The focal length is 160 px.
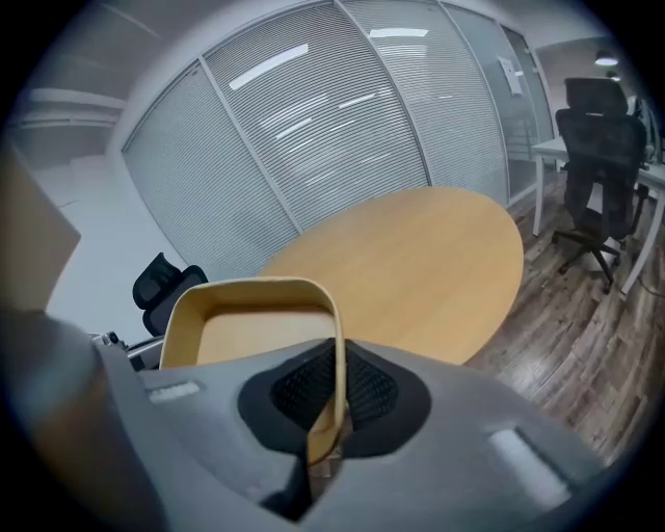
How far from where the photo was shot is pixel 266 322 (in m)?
0.131

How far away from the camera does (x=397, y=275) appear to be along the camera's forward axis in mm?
333

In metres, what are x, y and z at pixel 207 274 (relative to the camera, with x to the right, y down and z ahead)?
(-1.216, 0.111, 1.272)

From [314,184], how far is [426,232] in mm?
918

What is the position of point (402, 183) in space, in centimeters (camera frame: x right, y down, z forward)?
(55.7, -64.7, 113.1)

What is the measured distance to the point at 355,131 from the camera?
0.920 metres

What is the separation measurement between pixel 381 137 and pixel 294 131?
63.0 cm

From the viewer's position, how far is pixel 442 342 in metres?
0.182

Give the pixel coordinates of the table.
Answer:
(416, 271)

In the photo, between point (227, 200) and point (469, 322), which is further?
point (227, 200)

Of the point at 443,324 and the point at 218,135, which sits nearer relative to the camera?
the point at 443,324

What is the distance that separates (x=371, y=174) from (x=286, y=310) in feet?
4.038

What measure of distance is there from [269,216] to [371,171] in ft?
2.770

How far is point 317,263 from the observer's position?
0.565 m

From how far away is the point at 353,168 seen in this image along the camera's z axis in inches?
41.33

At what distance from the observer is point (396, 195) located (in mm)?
804

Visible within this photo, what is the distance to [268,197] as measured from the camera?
1.061 m

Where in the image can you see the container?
(249, 289)

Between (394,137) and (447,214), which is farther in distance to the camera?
(394,137)
